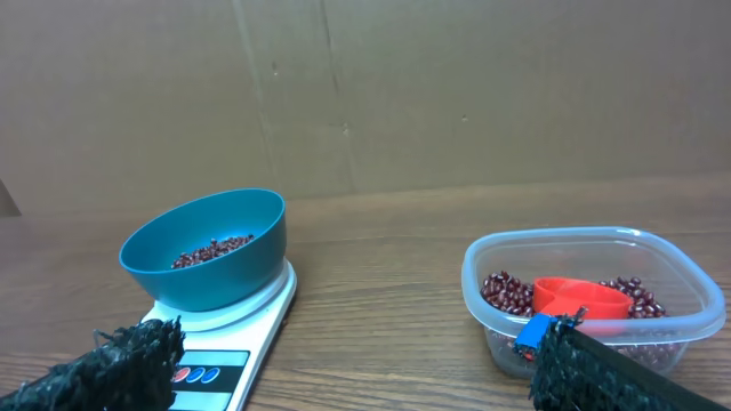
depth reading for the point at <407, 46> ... 53.8 centimeters
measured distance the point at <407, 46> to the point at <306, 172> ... 26.8 centimeters
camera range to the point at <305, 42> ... 56.4 centimeters
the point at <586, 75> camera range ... 50.8 centimeters
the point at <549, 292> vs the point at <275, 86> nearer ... The point at <549, 292>
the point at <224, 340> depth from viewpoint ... 33.8 centimeters
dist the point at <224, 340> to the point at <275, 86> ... 41.2 centimeters
